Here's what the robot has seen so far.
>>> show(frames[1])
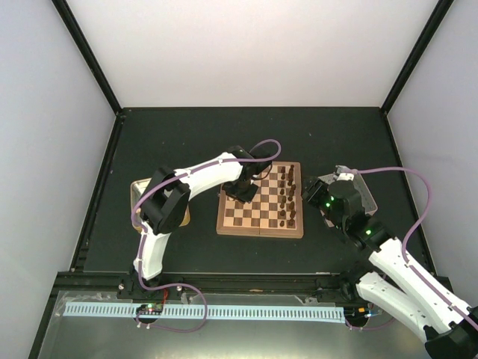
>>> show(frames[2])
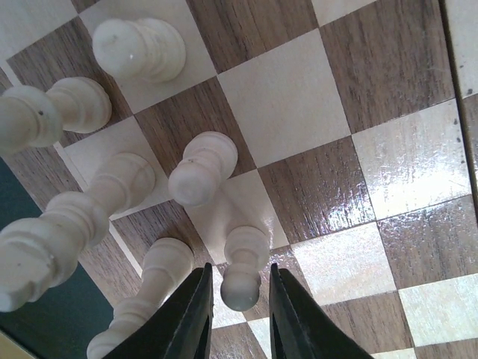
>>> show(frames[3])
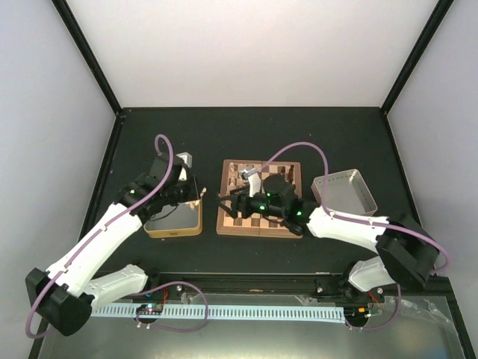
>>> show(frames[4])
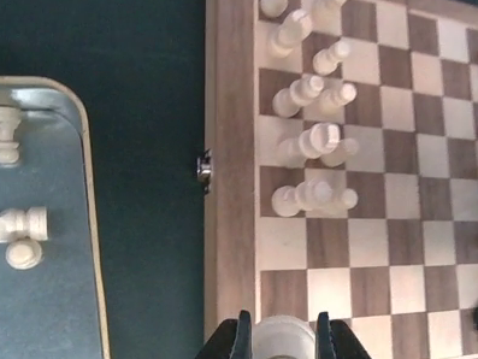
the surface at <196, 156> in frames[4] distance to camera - 29.3 centimeters
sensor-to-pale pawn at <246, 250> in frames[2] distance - 9.5 centimeters
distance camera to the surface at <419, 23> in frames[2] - 7.2 centimeters
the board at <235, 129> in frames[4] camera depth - 27.7 centimeters
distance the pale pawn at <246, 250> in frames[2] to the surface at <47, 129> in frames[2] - 6.5 centimeters
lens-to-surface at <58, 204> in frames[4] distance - 26.0 centimeters
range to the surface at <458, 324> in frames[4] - 31.0 centimeters
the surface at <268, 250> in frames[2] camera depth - 10.0 centimeters
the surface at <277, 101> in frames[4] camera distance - 28.4 centimeters
